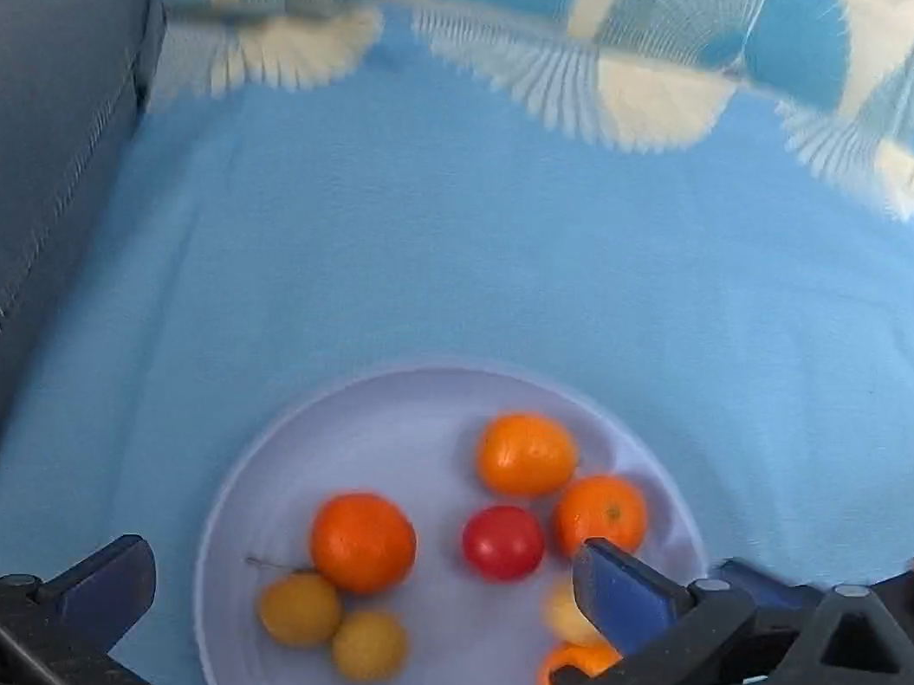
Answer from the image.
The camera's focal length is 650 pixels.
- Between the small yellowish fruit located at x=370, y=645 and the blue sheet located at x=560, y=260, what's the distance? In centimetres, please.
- 23.0 cm.
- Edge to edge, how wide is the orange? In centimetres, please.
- 3.7 cm.
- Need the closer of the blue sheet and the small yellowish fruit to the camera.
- The small yellowish fruit.
